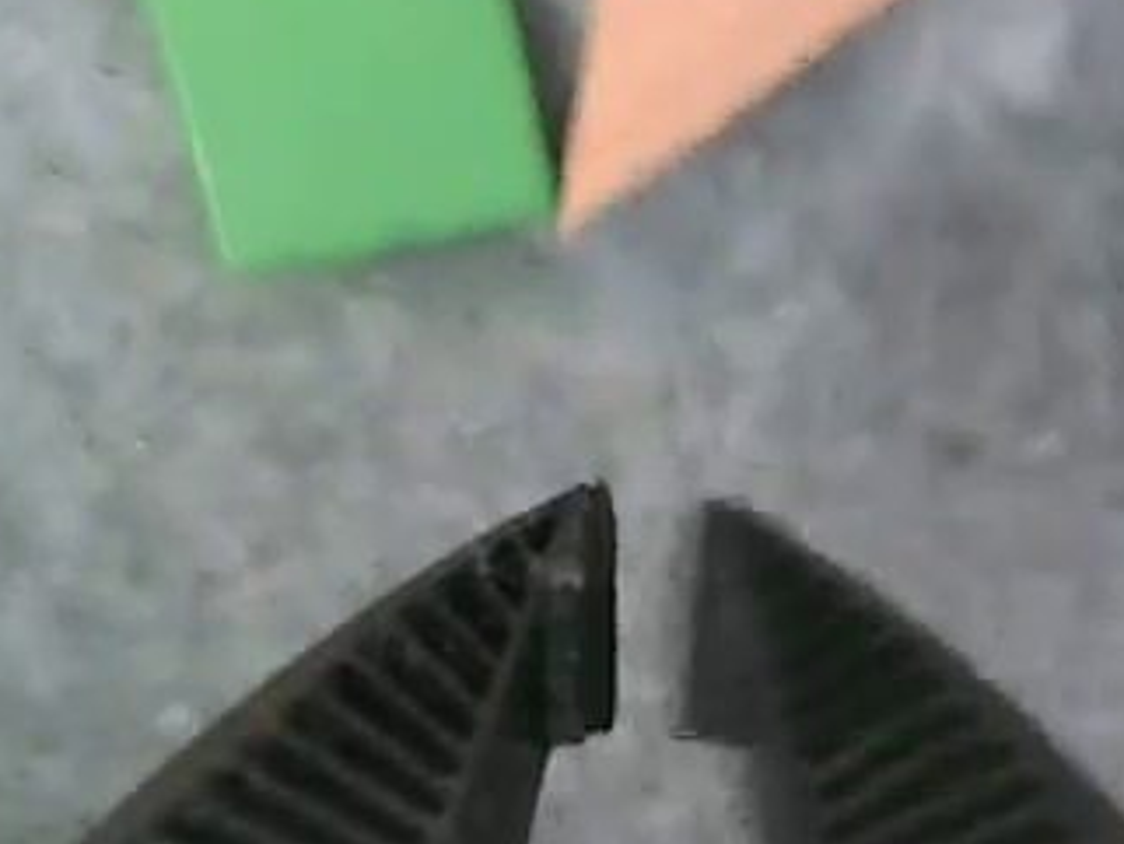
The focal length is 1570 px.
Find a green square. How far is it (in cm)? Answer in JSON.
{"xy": [341, 50], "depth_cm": 15.9}
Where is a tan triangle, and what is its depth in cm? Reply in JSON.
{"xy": [709, 8], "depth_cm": 16.3}
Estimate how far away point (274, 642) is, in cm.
18.2
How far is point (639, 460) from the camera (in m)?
0.18
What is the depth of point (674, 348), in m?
0.18
